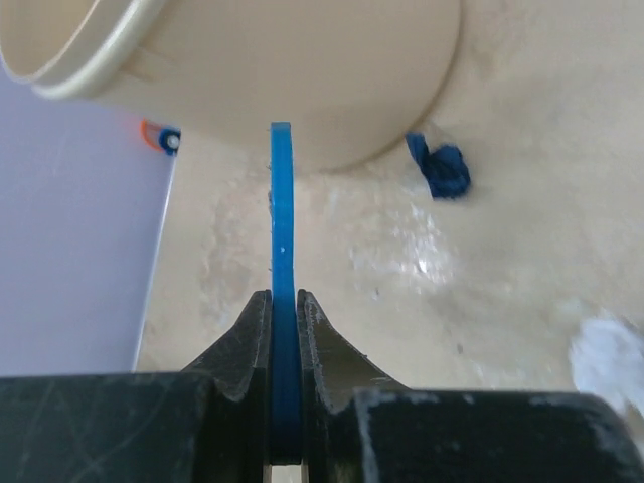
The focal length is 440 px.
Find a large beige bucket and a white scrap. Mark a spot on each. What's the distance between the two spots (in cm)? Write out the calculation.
Large beige bucket: pixel (259, 61), depth ≈ 22.6 cm
White scrap: pixel (630, 372), depth ≈ 23.9 cm
Gap in the image plane ≈ 26.3 cm
Depth gap = 23.9 - 22.6 = 1.3 cm
Straight-line distance = sqrt(gap in the image plane^2 + depth gap^2) = sqrt(26.3^2 + 1.3^2) = 26.3 cm
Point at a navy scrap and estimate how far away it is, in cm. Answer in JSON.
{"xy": [439, 169], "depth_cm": 30.4}
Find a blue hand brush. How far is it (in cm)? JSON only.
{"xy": [282, 201], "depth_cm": 15.6}
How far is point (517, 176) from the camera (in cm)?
29.0
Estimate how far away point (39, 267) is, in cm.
52.8
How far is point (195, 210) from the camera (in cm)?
53.0
